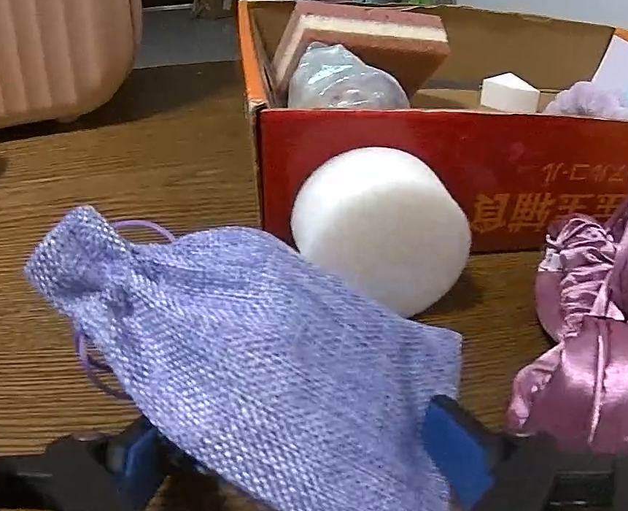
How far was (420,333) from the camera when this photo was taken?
0.527 feet

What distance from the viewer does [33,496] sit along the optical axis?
0.08m

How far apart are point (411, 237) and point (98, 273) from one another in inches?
4.06

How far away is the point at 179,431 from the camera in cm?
11.9

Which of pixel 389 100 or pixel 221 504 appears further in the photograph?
pixel 389 100

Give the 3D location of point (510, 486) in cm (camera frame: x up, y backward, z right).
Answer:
(-3.7, -8.0, 3.2)

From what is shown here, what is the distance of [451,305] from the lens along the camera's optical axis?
0.698 feet

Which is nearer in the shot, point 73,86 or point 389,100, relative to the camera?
point 389,100

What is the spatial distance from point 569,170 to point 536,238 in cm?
3.7

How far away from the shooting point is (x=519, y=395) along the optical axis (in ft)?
0.53

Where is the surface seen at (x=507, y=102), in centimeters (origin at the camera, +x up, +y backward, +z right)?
(11.6, -38.3, 14.6)

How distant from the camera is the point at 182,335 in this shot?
0.429ft

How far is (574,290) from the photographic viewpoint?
0.18m

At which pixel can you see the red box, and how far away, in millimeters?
[521,167], 213 millimeters

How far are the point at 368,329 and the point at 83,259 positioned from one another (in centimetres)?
8.0

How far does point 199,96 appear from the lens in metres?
0.39

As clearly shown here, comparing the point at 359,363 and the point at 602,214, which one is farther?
the point at 602,214

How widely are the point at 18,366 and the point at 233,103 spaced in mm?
258
